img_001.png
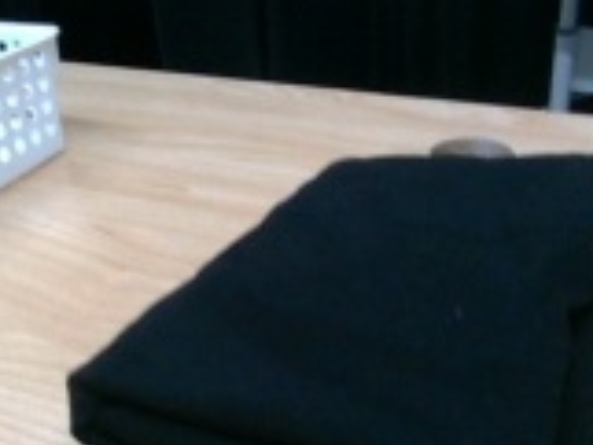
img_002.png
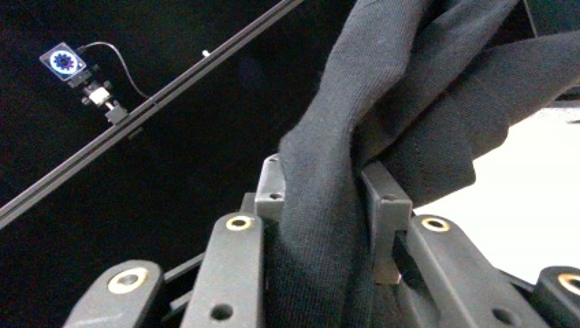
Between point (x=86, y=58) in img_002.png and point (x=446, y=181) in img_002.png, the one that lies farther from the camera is point (x=86, y=58) in img_002.png.
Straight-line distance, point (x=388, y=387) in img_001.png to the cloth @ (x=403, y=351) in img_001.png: 27 mm.
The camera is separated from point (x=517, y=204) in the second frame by 308 mm.
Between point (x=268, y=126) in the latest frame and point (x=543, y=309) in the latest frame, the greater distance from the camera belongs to point (x=268, y=126) in the latest frame.
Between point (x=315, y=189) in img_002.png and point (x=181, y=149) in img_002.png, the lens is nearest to point (x=315, y=189) in img_002.png.
